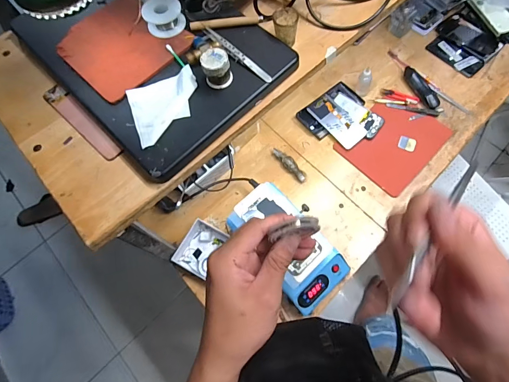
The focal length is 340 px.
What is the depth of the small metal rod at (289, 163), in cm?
85.7
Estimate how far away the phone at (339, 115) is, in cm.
90.5
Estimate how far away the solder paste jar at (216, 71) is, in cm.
43.6
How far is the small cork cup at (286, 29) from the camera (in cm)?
49.5
